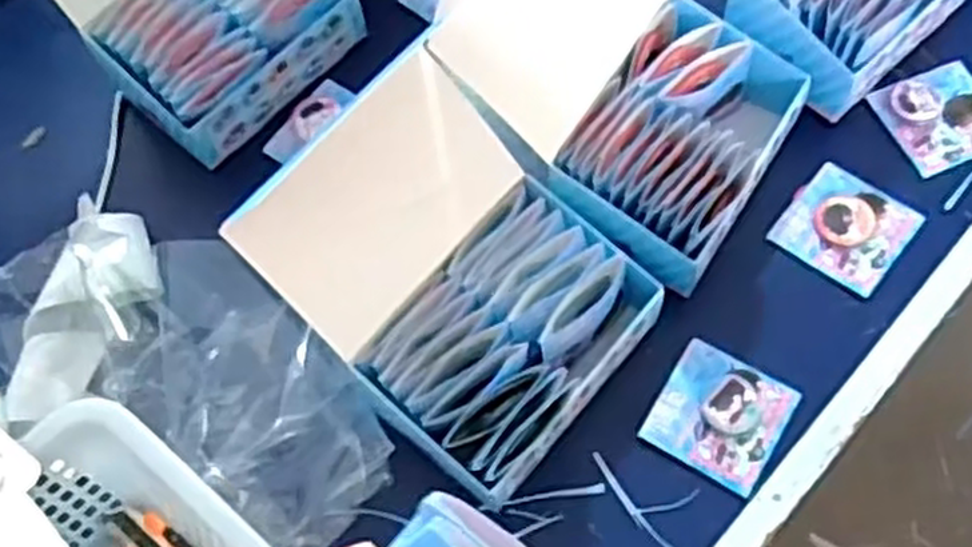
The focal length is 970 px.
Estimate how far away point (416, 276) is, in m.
0.451
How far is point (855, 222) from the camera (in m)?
0.585
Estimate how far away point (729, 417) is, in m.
0.534
